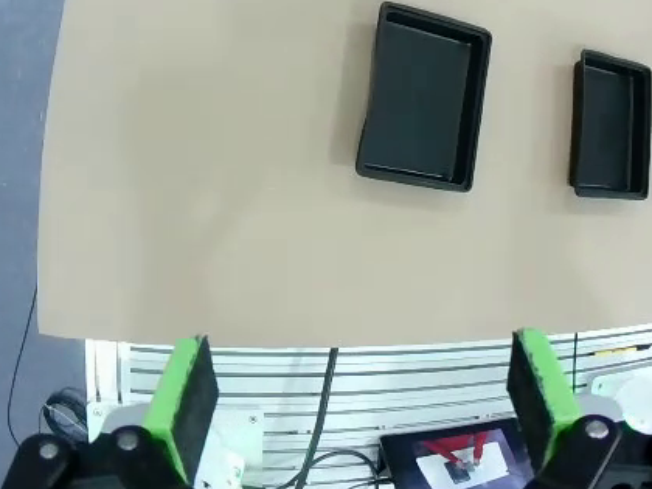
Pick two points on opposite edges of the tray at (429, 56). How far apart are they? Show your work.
True span ≈ 18.9 cm
Opposite edges: (412, 183), (438, 16)
Apparent span = √((438 − 412)² + (183 − 16)²) = 169 px
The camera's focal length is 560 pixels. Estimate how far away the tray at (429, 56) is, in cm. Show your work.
Depth = focal length × true span ÷ apparent span = 560 × 18.9 ÷ 169 = 62.6 cm
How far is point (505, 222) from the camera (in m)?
0.671
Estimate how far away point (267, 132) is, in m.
0.569
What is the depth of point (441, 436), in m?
0.784
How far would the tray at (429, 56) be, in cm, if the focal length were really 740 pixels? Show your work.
Depth = focal length × true span ÷ apparent span = 740 × 18.9 ÷ 169 = 82.8 cm
